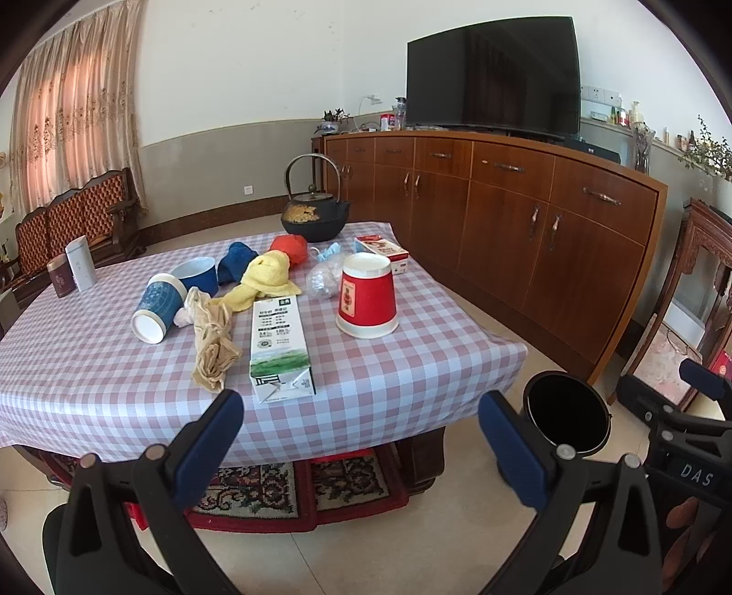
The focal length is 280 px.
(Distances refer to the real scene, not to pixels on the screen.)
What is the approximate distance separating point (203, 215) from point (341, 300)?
2638 mm

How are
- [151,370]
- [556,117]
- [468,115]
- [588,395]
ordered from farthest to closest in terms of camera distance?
1. [468,115]
2. [556,117]
3. [588,395]
4. [151,370]

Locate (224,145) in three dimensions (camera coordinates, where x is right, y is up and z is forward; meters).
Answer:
(-1.240, 1.554, 2.058)

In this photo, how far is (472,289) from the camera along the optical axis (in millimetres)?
1200

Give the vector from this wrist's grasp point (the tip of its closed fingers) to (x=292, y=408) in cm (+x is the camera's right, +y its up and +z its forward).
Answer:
(-6.3, -5.8, 12.3)

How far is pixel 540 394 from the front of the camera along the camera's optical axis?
557 millimetres

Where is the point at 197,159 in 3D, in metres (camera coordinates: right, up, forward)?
(-1.485, 1.412, 1.998)

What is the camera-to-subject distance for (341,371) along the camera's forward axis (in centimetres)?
27.4

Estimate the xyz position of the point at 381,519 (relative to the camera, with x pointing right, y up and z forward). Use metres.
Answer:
(0.053, -0.460, 0.495)

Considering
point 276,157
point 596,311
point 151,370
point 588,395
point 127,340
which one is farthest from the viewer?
point 276,157

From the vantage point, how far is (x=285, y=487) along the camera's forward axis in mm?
458

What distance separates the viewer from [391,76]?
1646 millimetres

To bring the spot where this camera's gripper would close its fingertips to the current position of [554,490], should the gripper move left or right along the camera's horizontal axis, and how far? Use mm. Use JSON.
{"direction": "right", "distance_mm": 52}

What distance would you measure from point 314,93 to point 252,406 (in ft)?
9.829

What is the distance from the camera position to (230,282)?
44.3 centimetres

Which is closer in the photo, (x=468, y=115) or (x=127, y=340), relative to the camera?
(x=127, y=340)

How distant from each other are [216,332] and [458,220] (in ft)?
3.779

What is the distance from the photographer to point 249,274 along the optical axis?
38.1cm

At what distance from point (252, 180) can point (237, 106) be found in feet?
2.581

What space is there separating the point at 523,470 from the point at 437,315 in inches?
11.59

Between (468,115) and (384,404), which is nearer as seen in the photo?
(384,404)

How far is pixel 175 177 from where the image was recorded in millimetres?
1980

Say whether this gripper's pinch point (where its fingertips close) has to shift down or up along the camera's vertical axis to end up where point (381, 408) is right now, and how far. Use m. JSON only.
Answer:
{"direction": "down", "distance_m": 0.065}

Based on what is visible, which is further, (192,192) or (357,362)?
(192,192)

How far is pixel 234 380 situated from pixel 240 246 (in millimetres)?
289

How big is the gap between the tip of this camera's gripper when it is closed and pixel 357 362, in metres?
0.155

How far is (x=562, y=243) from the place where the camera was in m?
0.744
